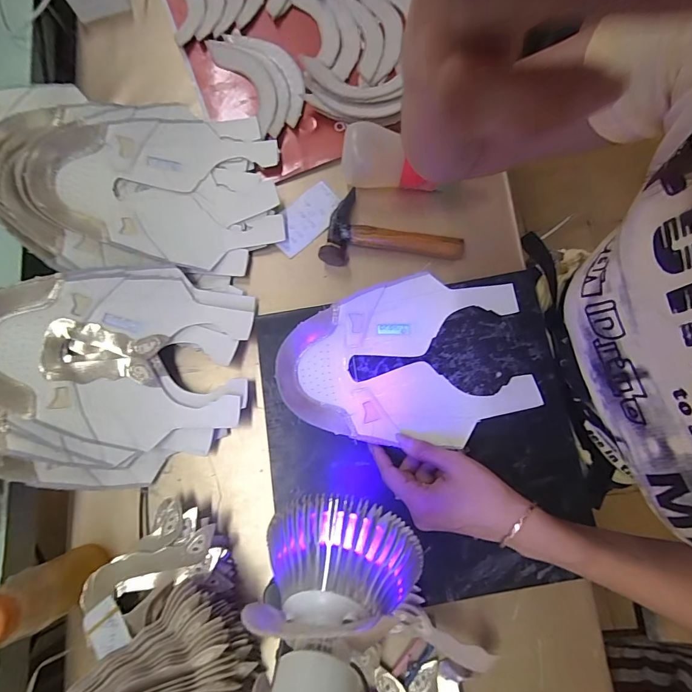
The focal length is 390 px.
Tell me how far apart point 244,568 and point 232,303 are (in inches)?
11.02

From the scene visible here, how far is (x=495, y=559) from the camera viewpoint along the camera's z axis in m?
0.370

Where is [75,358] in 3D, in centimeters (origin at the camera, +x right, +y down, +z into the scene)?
(-27.6, 1.3, 39.8)

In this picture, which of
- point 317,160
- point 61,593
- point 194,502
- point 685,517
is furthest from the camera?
point 317,160

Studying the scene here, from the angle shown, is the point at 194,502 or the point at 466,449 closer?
the point at 466,449

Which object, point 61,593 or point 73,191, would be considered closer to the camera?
point 61,593

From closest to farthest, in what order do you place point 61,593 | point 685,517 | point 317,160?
1. point 685,517
2. point 61,593
3. point 317,160

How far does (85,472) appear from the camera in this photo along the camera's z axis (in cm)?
39.4

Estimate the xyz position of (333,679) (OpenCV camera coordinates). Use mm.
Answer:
(-5, 141, 165)

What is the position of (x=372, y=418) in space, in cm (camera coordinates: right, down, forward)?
(2.7, 7.3, 38.6)

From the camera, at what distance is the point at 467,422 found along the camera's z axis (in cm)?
38.4

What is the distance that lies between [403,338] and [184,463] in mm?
272

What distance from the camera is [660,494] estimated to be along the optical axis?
23.9cm

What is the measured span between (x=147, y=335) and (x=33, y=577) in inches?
9.06

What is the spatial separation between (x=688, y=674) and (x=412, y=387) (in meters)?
0.470

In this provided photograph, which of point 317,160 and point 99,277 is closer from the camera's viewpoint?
point 99,277

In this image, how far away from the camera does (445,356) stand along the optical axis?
0.406 meters

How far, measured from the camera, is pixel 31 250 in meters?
0.420

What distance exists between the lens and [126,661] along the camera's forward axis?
30.8cm

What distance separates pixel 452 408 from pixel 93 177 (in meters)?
0.460

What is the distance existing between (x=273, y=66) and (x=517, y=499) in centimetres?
56.5

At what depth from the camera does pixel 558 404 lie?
1.287ft

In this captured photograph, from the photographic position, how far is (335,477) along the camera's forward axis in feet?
1.281
